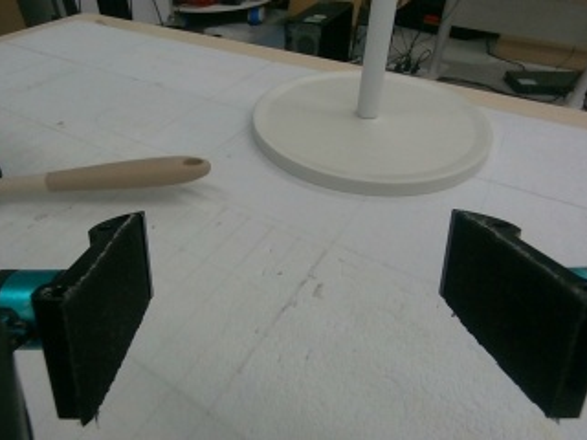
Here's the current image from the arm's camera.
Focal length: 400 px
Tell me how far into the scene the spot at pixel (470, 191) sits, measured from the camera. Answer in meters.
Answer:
0.304 m
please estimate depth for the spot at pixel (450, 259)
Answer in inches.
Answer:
4.2 in
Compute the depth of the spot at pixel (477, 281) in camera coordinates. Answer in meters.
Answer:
0.094 m
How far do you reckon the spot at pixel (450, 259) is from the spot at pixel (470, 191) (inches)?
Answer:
8.6 in
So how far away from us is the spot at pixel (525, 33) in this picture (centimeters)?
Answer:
169.6 cm
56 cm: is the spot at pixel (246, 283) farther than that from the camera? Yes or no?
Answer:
no
